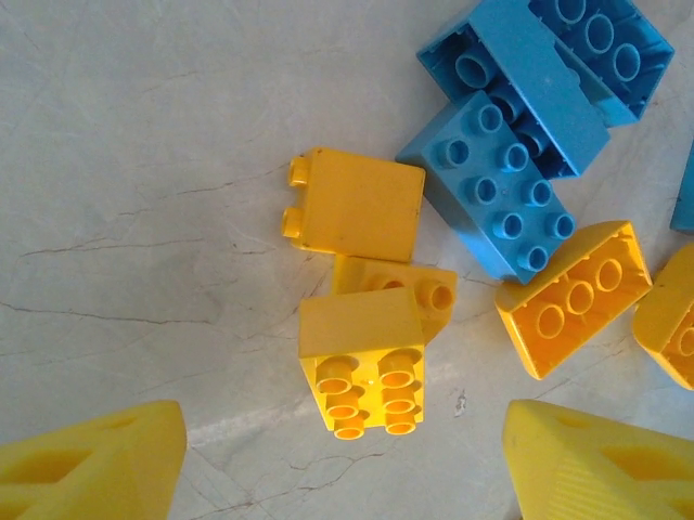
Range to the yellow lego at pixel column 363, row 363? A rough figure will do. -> 0.11 m
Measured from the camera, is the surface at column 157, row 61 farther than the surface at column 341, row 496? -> No
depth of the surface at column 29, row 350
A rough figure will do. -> 0.12 m
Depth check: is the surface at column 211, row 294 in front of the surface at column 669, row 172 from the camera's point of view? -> Yes
